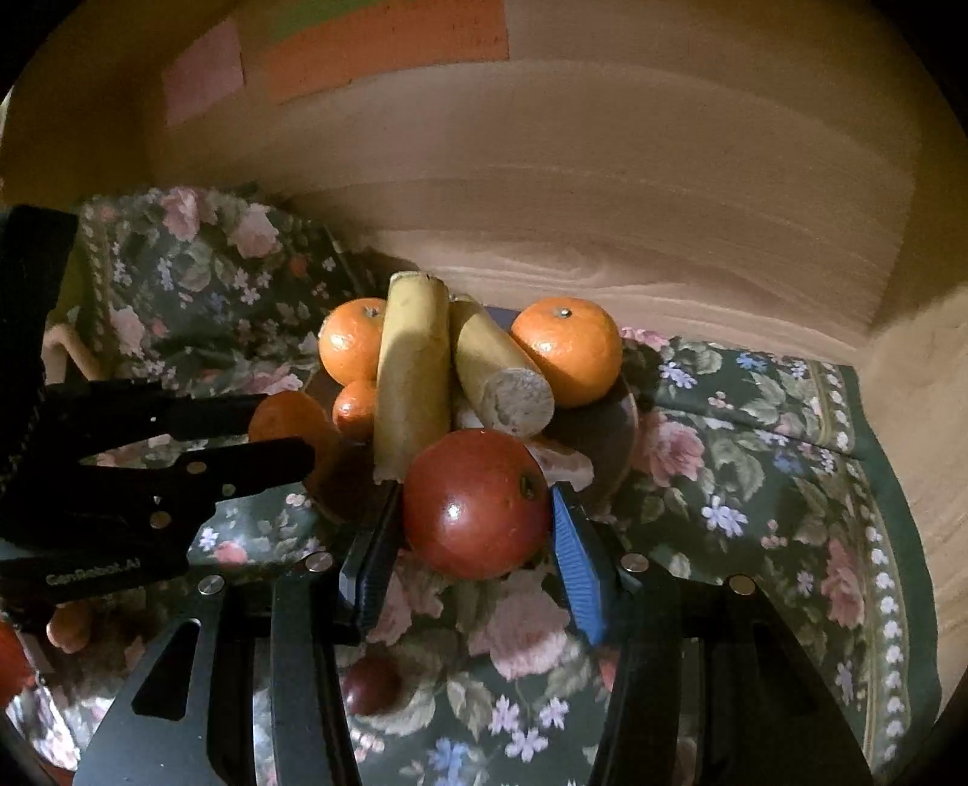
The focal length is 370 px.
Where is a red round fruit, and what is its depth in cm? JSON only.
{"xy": [475, 492], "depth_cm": 10.1}
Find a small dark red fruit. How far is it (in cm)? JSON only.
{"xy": [371, 683], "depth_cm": 11.2}
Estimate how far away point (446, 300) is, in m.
0.19
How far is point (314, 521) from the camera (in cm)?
17.7
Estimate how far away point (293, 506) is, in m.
0.18
